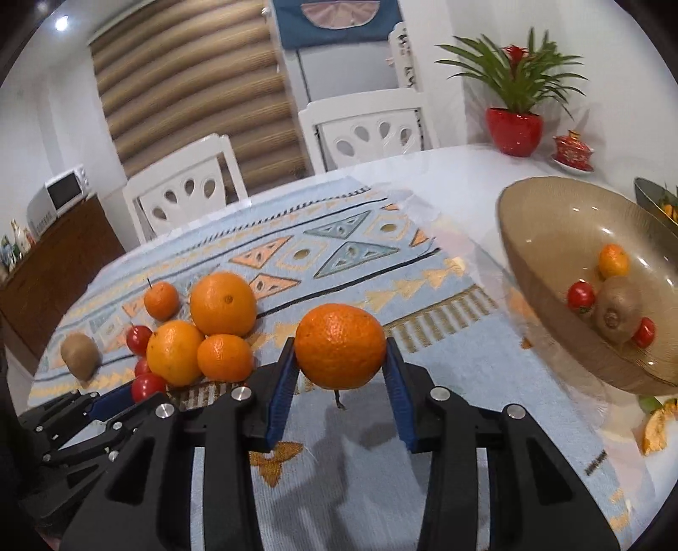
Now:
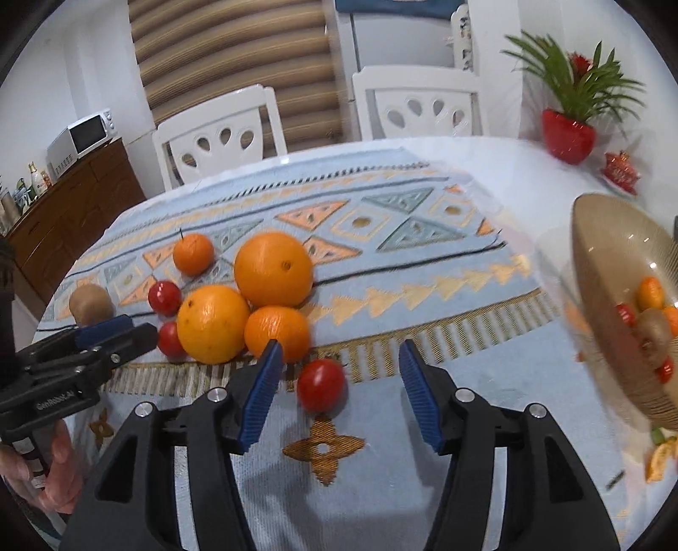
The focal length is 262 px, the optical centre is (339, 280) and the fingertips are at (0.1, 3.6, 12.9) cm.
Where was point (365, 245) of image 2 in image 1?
[304, 274]
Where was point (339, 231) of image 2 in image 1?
[282, 265]
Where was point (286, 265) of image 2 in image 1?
[228, 298]
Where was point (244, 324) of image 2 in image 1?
[196, 350]
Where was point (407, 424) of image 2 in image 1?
[341, 428]
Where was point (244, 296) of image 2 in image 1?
[199, 329]
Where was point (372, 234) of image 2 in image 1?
[310, 263]
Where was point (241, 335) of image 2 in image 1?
[195, 360]
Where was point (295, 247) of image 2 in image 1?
[239, 283]
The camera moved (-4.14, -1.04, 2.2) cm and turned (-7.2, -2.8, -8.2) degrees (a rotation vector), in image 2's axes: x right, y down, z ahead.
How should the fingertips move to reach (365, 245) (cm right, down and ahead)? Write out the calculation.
In image 1: (304, 274)
Lens distortion: small
With the camera's turn undone = (304, 274) rotated by (7.2, 2.8, 8.2) degrees = (320, 237)
Parallax in x = 320 − 365 = -45 px
Pixels from centre = 320 − 339 = -19 px
Depth = (focal length × move right − pixels from centre × move ahead) ÷ parallax = (262 × (-4.14) − (-19) × 2.2) ÷ (-45) = (-1084.68 − (-41.8)) ÷ (-45) = -1042.88 ÷ (-45) = 23.2 cm
Right of the camera = (x − centre x) × depth ÷ focal length = (365 − 339) × 23.2 ÷ 262 = 2.3 cm
Down from the camera = (y − centre y) × depth ÷ focal length = (245 − 280) × 23.2 ÷ 262 = -3.1 cm
Offset = (right, down, depth) − fingertips = (2.3, -3.1, 23.2) − (0.1, 3.6, 12.9) = (2.2, -6.7, 10.3) cm
Would closing now pinch that exact spot? no
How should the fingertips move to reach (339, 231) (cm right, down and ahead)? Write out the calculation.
In image 1: (282, 265)
Lens distortion: small
With the camera's turn undone = (282, 265) rotated by (7.2, 2.8, 8.2) degrees = (299, 225)
Parallax in x = 299 − 339 = -40 px
Pixels from centre = 299 − 339 = -40 px
Depth = (focal length × move right − pixels from centre × move ahead) ÷ parallax = (262 × (-4.14) − (-40) × 2.2) ÷ (-40) = (-1084.68 − (-88)) ÷ (-40) = -996.68 ÷ (-40) = 24.9 cm
Right of the camera = (x − centre x) × depth ÷ focal length = (339 − 339) × 24.9 ÷ 262 = 0.0 cm
Down from the camera = (y − centre y) × depth ÷ focal length = (231 − 280) × 24.9 ÷ 262 = -4.7 cm
Offset = (right, down, depth) − fingertips = (0.0, -4.7, 24.9) − (0.1, 3.6, 12.9) = (-0.1, -8.3, 12.0) cm
Would closing now pinch that exact spot? no
